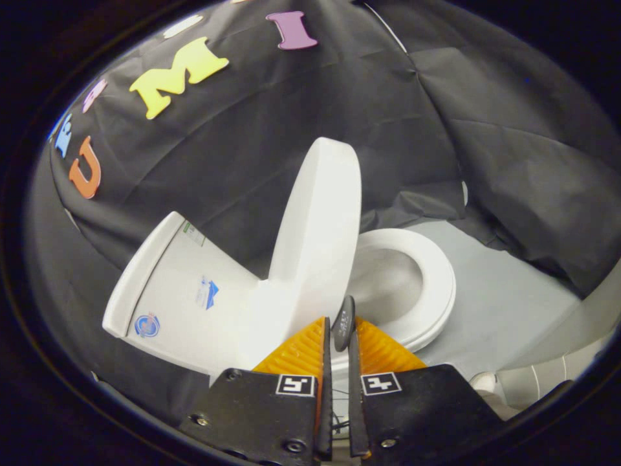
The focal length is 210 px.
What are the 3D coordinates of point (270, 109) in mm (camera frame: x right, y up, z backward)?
(-168, 527, -641)

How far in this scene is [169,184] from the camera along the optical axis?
732 millimetres

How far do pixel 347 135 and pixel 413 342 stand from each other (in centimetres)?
83.2

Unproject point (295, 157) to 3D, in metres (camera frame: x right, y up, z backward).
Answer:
(-0.067, 0.351, -0.801)

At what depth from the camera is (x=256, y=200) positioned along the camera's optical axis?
898mm

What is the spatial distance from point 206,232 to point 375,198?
34.00 inches

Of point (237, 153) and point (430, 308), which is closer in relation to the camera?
point (430, 308)

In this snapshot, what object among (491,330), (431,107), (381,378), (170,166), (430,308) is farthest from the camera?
(170,166)

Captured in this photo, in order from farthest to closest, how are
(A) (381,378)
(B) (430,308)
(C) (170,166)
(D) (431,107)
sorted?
(C) (170,166), (D) (431,107), (B) (430,308), (A) (381,378)

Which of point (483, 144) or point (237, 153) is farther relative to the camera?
point (237, 153)

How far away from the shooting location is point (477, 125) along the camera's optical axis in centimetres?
39.7

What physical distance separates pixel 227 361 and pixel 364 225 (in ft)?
3.070

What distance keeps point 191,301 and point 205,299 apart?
4.2 cm

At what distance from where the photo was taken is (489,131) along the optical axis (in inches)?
14.30

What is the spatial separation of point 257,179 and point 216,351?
0.735 m

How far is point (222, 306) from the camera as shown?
418 mm

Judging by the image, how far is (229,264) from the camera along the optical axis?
53.9cm

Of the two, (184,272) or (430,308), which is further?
(184,272)

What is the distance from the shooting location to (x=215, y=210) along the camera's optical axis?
88.8 centimetres

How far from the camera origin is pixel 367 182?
925 mm

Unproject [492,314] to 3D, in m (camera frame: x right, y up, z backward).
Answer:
(0.557, -0.300, -0.408)

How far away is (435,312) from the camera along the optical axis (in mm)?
285

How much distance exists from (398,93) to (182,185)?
98.6cm
